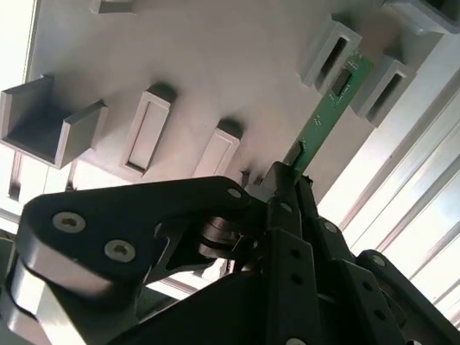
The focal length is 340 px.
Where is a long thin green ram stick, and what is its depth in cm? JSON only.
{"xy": [356, 68], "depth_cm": 14.9}
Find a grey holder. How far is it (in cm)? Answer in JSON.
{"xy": [53, 136], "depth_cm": 21.2}
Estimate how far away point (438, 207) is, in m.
0.256
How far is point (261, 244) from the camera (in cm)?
10.3
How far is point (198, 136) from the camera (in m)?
0.228
